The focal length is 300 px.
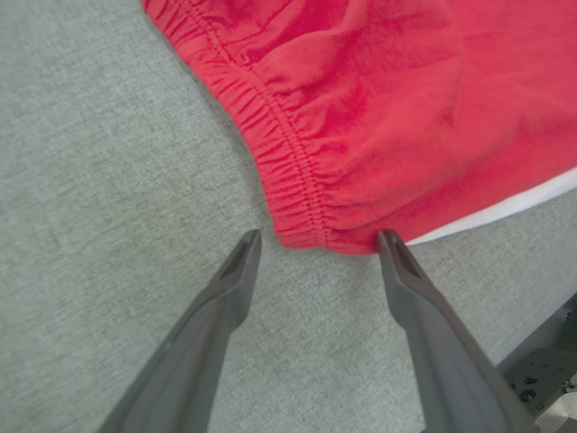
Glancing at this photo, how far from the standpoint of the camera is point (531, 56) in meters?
0.126

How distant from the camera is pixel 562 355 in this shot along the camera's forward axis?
0.329 m

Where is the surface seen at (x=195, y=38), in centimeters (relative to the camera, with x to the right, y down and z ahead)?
(-3.6, -6.8, 11.3)

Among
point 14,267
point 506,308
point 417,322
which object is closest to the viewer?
point 417,322

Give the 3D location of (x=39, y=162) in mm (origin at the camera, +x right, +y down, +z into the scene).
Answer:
(-86, -19, 106)

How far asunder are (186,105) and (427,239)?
4.20 inches

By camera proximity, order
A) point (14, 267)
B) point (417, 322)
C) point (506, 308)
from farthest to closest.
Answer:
point (506, 308), point (14, 267), point (417, 322)

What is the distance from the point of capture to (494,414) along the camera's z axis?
0.049 metres

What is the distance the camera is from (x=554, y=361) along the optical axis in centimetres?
32.9

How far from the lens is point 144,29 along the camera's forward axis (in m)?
0.119

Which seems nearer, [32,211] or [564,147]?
[32,211]

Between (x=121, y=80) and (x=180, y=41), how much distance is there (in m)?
0.027

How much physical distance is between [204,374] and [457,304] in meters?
0.100

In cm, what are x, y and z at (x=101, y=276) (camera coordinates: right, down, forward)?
(-6.0, 2.0, 10.1)

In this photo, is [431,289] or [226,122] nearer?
[431,289]

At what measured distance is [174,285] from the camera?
0.103 m

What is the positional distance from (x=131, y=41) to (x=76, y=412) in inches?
5.18

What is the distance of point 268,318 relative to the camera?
0.342 feet

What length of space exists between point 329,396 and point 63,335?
90 millimetres

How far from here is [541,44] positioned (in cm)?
12.8

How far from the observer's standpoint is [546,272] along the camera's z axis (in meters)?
0.124

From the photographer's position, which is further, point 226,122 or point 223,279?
point 226,122

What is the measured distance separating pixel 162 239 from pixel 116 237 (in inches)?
0.58
